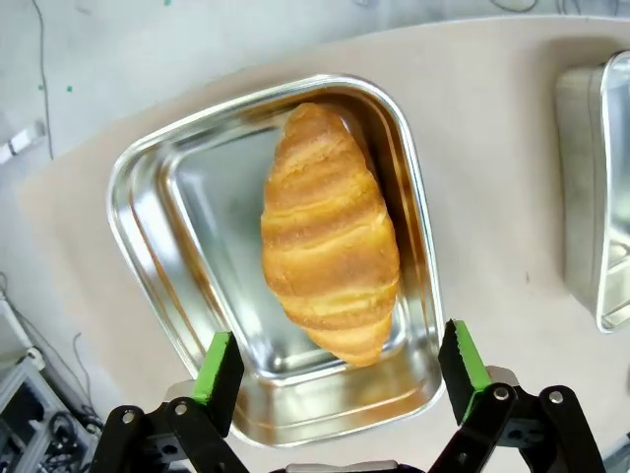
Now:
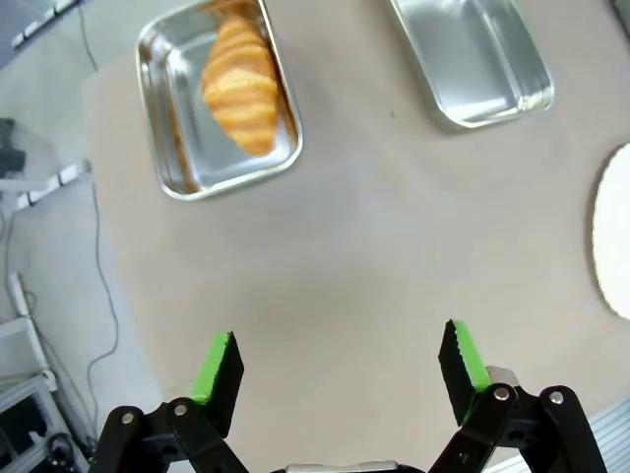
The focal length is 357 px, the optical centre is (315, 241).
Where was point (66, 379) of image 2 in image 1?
[52, 353]
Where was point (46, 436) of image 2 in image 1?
[46, 419]
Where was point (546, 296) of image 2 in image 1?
[590, 401]
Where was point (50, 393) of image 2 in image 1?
[39, 372]
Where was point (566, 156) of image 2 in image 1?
out of view
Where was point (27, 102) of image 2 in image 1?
out of view
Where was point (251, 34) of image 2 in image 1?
[366, 183]
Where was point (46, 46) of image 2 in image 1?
out of view
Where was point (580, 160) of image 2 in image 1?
out of view
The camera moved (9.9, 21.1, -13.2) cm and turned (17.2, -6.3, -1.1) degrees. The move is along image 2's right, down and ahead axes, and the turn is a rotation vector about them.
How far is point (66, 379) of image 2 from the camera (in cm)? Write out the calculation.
Match in image 1: (52, 353)
Lens distortion: too large to triangulate
Depth ≈ 132.4 cm
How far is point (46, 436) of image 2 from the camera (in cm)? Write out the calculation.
Match in image 1: (46, 419)
Lens distortion: too large to triangulate
Depth ≈ 110.4 cm
